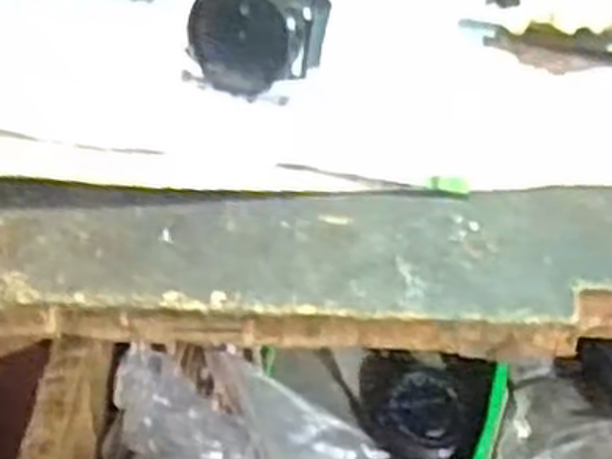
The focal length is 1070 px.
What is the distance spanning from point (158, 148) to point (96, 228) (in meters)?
0.042

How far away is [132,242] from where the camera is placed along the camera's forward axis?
346mm

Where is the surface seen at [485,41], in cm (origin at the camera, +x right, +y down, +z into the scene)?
(6.9, -7.2, 41.5)

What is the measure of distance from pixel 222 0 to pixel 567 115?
0.131 meters

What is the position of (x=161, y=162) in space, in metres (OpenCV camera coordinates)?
(-0.050, -0.023, 0.371)

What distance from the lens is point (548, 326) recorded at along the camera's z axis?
0.327 metres

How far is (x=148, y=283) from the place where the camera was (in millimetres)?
333

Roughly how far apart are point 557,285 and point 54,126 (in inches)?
7.17

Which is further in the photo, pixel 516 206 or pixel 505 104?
pixel 505 104

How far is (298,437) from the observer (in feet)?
1.462

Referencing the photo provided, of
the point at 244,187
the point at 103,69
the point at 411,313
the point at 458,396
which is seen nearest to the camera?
the point at 411,313

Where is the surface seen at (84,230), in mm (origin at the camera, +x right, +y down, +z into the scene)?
(-73, 0, 350)

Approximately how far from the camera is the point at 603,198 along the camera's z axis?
0.364 meters

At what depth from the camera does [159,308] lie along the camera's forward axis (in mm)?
330

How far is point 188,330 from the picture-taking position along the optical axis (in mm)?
334

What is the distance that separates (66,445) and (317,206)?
5.32 inches

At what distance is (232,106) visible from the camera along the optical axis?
392 millimetres

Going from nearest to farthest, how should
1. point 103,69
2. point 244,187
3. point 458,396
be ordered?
point 244,187 < point 103,69 < point 458,396

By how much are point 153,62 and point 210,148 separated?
0.179 ft

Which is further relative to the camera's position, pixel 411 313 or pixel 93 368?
pixel 93 368

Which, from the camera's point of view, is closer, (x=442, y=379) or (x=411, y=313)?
(x=411, y=313)

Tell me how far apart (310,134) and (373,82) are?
0.124 ft

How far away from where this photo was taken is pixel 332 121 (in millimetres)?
388
